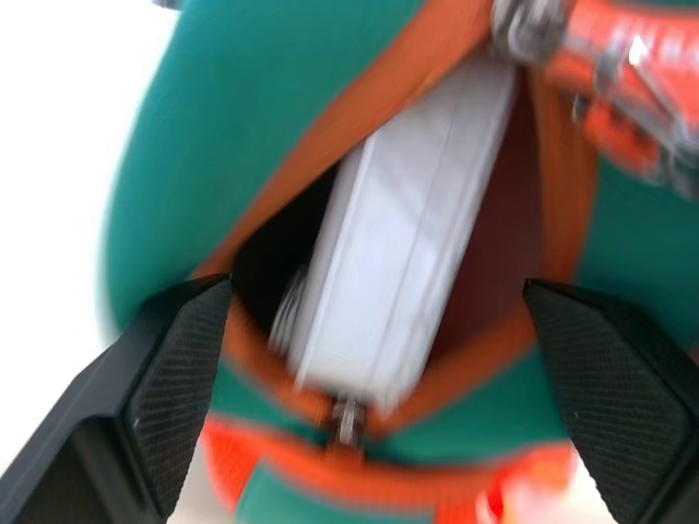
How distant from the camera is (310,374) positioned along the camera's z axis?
0.316 feet

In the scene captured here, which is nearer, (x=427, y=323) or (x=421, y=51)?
(x=421, y=51)

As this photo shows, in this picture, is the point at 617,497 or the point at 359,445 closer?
the point at 617,497

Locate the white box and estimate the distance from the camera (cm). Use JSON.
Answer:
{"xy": [405, 230], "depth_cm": 8.3}

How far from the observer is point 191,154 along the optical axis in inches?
2.84

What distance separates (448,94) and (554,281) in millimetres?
43

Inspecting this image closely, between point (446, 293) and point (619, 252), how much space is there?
0.109 ft

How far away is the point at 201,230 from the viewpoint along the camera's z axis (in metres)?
0.081

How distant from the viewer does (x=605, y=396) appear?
2.83 inches

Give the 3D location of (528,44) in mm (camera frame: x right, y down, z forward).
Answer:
(26, -32, 62)

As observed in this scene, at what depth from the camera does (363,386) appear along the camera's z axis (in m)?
0.096

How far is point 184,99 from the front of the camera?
6.7cm

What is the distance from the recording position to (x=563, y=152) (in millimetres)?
74

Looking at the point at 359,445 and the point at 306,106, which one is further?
the point at 359,445

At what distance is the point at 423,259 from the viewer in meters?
0.085

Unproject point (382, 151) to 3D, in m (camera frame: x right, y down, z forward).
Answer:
(0.006, -0.021, 0.079)
